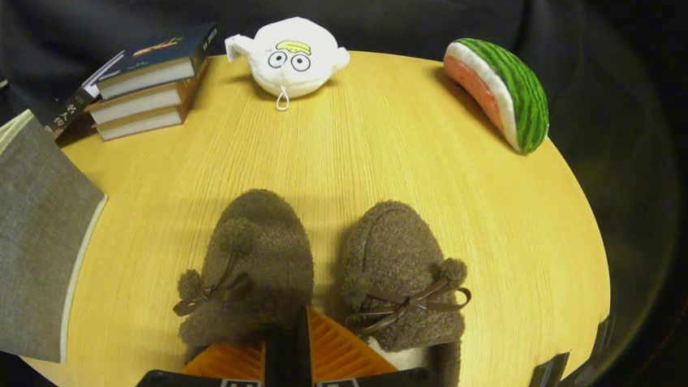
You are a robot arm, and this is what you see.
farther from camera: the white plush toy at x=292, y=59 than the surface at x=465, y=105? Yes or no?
no
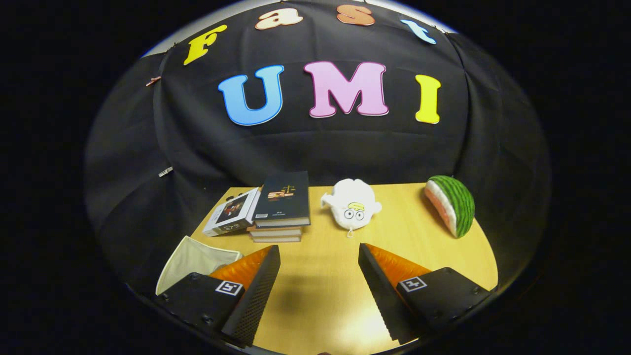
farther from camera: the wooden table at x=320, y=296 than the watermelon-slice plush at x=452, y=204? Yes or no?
no
